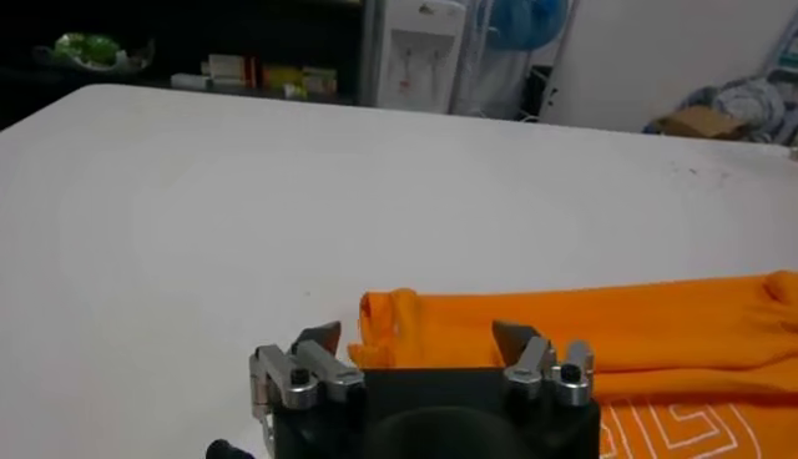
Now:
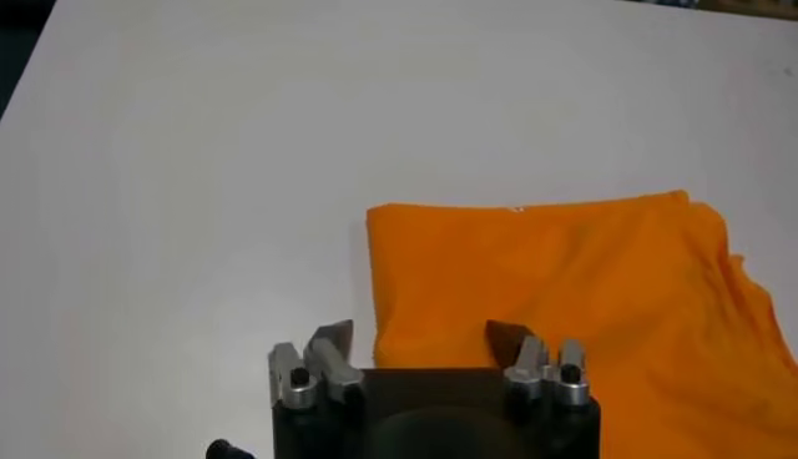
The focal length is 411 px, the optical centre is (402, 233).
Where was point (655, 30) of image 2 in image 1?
[557, 141]
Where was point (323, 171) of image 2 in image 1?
[166, 216]
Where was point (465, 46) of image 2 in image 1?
[356, 146]
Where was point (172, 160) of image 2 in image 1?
[40, 203]
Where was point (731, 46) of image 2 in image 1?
[635, 153]
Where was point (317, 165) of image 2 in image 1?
[164, 212]
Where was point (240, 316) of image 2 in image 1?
[6, 307]
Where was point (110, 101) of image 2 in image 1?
[20, 168]
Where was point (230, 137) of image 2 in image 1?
[101, 192]
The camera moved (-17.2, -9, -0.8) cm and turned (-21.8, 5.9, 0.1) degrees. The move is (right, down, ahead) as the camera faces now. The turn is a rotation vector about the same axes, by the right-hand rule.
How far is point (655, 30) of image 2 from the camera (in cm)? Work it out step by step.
Match in image 1: (557, 141)
Lens distortion: small
Corrected for the turn = (557, 141) rotated by (21.8, -5.9, -0.1) degrees = (532, -41)
Parallax in x = 532 - 655 = -123 px
Pixels from centre = 532 - 402 = 130 px
Depth = (focal length * move right - pixels from centre * move ahead) / parallax = (411 * (-17.2) - 130 * (-0.8)) / (-123) = (-7069.2 - (-104)) / (-123) = -6965.2 / (-123) = 56.6 cm
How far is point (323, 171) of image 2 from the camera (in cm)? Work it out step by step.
Match in image 1: (166, 216)
Lens distortion: small
Corrected for the turn = (166, 216) rotated by (21.8, -5.9, -0.1) degrees = (78, 41)
Parallax in x = 78 - 323 = -245 px
Pixels from centre = 78 - 402 = -324 px
Depth = (focal length * move right - pixels from centre * move ahead) / parallax = (411 * (-17.2) - (-324) * (-0.8)) / (-245) = (-7069.2 - 259.2) / (-245) = -7328.4 / (-245) = 29.9 cm
